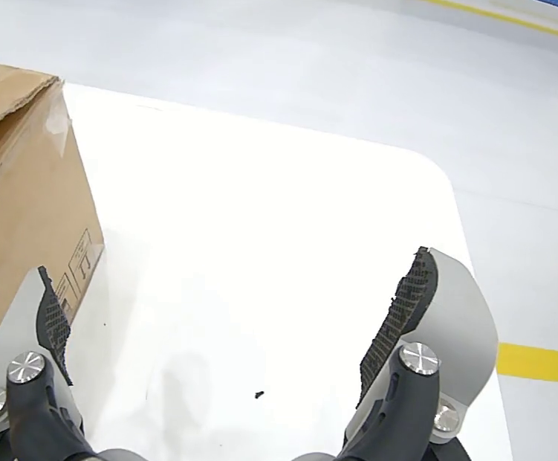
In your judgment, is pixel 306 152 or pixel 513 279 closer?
pixel 306 152

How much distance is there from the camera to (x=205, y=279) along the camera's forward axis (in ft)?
0.981

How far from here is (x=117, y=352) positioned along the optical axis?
0.249 metres

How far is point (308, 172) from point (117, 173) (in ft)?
0.670

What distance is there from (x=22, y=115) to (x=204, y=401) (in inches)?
8.30

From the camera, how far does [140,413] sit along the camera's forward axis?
22.9 centimetres

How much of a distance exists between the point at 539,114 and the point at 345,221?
214.4 cm

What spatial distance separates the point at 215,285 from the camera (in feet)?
0.977

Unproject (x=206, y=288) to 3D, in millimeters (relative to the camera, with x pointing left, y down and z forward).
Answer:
(65, 50, 294)

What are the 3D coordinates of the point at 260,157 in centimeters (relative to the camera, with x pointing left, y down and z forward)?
(2.6, -8.2, 40.2)

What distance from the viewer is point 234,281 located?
1.000 feet

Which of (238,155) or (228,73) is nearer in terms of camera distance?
(238,155)

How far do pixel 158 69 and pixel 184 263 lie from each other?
1.443 metres

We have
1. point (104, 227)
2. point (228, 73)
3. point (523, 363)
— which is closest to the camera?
point (104, 227)

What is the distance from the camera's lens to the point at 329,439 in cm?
25.2

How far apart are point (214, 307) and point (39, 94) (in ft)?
0.631

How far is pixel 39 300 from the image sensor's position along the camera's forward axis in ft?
0.304

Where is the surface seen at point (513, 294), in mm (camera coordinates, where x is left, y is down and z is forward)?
(-783, 217, 1243)

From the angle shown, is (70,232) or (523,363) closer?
(70,232)

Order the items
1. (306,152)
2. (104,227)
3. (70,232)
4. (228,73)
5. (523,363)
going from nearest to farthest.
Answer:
(70,232)
(104,227)
(306,152)
(523,363)
(228,73)

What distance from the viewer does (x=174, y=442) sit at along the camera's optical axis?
225 mm

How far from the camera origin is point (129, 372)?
9.55 inches

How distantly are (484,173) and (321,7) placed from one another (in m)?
1.341
